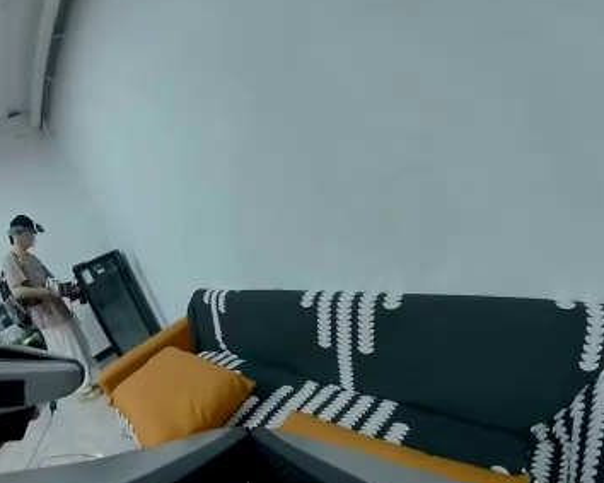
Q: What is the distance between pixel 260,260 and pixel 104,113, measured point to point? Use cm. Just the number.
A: 135.7
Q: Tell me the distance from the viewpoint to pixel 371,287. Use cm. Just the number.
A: 71.3
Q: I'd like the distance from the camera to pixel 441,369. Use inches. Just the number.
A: 21.8
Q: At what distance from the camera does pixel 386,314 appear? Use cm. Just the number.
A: 63.7
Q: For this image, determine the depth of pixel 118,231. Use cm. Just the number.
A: 166.6
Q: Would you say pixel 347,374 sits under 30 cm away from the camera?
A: no
